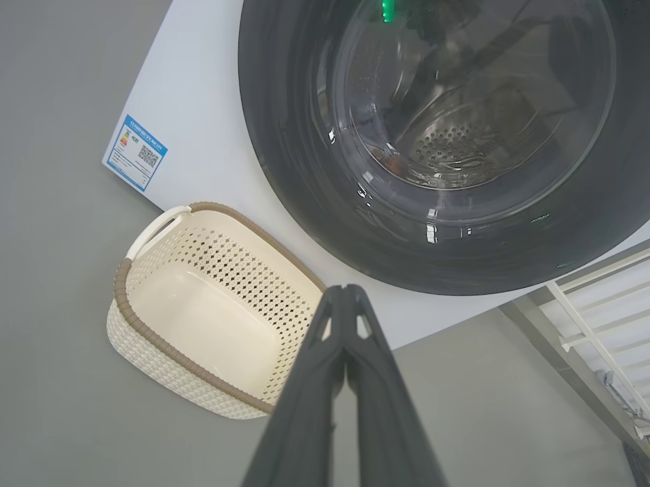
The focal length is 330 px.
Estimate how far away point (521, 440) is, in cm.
95.6
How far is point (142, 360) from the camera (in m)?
0.352
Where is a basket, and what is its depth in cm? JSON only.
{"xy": [218, 293], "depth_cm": 54.0}
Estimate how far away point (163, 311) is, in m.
0.466
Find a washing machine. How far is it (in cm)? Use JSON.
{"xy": [461, 141], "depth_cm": 39.4}
